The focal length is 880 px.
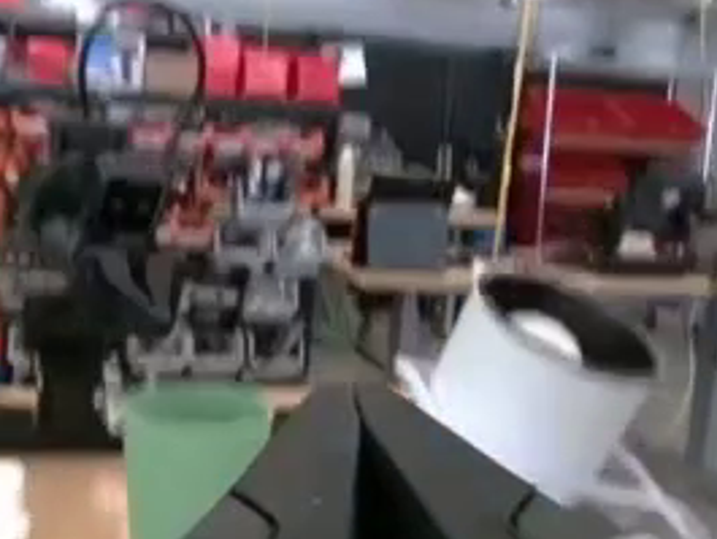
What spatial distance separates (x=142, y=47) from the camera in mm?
1985

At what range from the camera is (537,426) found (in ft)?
1.489

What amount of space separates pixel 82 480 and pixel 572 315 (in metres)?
0.393

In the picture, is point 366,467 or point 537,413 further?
point 537,413

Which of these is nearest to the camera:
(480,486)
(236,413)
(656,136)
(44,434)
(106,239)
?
(480,486)

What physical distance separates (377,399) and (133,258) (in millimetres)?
484

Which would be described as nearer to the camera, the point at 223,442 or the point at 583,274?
the point at 223,442

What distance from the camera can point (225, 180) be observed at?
2.278 meters

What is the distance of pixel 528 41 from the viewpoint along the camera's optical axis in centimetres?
502.2

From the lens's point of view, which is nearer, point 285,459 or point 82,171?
point 285,459

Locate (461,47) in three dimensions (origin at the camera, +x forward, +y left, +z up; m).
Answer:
(5.002, -0.556, 1.236)

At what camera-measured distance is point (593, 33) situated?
16.808 ft

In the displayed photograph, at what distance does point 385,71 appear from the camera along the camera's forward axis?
491.0 centimetres

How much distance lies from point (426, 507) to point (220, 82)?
2.176 m

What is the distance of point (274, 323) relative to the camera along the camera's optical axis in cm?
233.3

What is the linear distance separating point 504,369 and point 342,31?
4591mm

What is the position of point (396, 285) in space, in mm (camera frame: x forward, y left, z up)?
(2290, -90, -42)

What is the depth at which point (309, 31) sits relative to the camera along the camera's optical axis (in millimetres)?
4824

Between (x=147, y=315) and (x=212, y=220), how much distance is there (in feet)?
5.822

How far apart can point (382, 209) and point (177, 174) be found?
1720 mm

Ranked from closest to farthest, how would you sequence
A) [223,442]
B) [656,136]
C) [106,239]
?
[223,442] → [106,239] → [656,136]

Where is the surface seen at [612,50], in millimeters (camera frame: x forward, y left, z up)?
(5151, -1415, 1237)

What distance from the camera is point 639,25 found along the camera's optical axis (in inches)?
203.82
